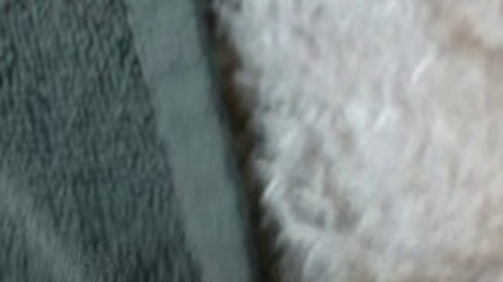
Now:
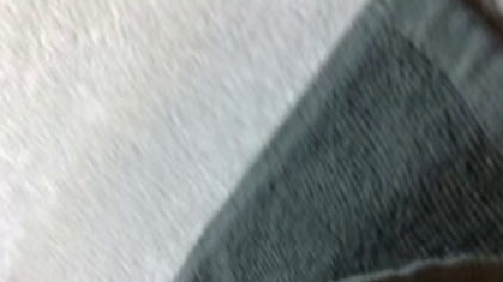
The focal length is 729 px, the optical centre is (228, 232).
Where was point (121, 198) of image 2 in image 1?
out of view
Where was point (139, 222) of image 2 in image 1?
out of view
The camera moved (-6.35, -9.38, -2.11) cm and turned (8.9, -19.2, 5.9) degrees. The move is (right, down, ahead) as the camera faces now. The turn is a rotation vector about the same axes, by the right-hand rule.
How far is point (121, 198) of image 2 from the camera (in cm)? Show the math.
Same point in image 1: out of view, so can't triangulate
Depth ≈ 26.9 cm
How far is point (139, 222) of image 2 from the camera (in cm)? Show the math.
Same point in image 1: out of view, so can't triangulate
Depth ≈ 26.2 cm
